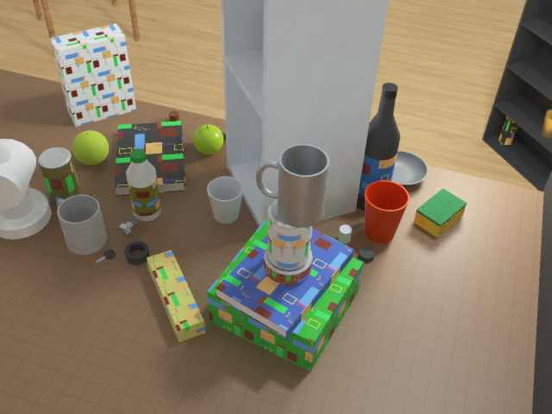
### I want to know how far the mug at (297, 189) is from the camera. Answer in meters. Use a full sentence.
The image puts the mug at (297, 189) at a depth of 0.96 meters.

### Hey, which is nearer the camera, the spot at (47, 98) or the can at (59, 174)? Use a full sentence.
Between the can at (59, 174) and the spot at (47, 98), the nearer to the camera turns out to be the can at (59, 174).

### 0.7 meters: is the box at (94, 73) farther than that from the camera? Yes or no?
Yes.

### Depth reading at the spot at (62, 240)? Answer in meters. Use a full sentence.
From where the picture was taken, the spot at (62, 240) is about 1.33 meters away.

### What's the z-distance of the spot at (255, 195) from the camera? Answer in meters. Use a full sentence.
Along the camera's viewing axis, the spot at (255, 195) is 1.42 meters out.

